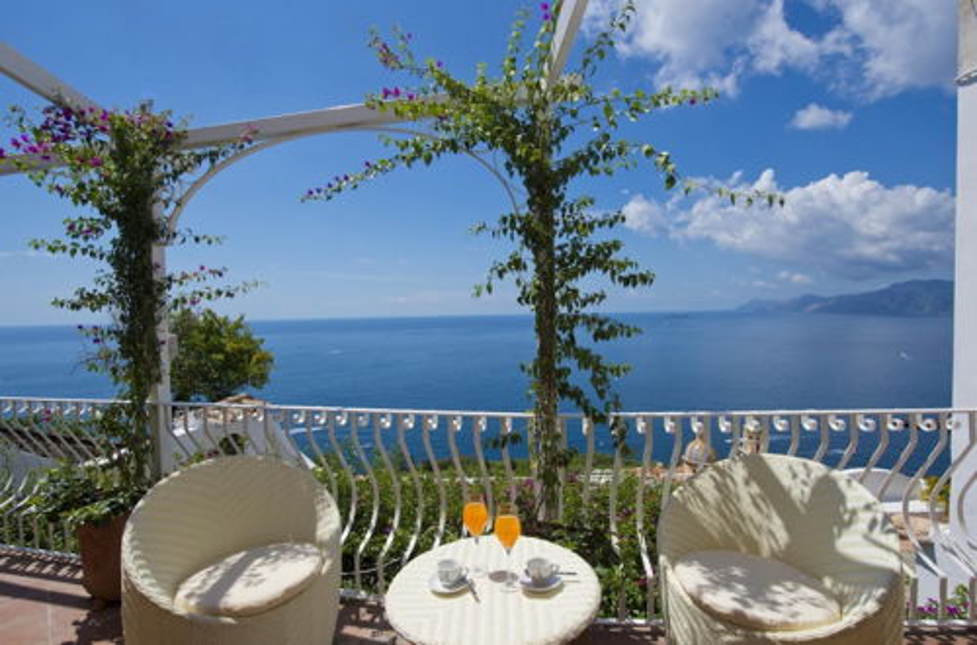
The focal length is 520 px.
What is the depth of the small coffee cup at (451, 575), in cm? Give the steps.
Endpoints: (451, 558), (451, 588)
Real span ≈ 9.6 cm
Span in the image = 588 - 558 = 30 px
Distance = focal length · real span / span in the image = 520 · 9.6 / 30 = 166.4 cm
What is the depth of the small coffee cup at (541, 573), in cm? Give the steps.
Endpoints: (525, 570), (557, 570)
Real span ≈ 10.2 cm
Span in the image = 557 - 525 = 32 px
Distance = focal length · real span / span in the image = 520 · 10.2 / 32 = 165.8 cm
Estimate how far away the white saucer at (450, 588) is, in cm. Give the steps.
Endpoints: (428, 585), (469, 585)
Real span ≈ 12.6 cm
Span in the image = 469 - 428 = 41 px
Distance = focal length · real span / span in the image = 520 · 12.6 / 41 = 159.8 cm
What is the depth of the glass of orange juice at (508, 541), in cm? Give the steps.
Endpoints: (508, 503), (508, 585)
Real span ≈ 26.6 cm
Span in the image = 585 - 503 = 82 px
Distance = focal length · real span / span in the image = 520 · 26.6 / 82 = 168.7 cm
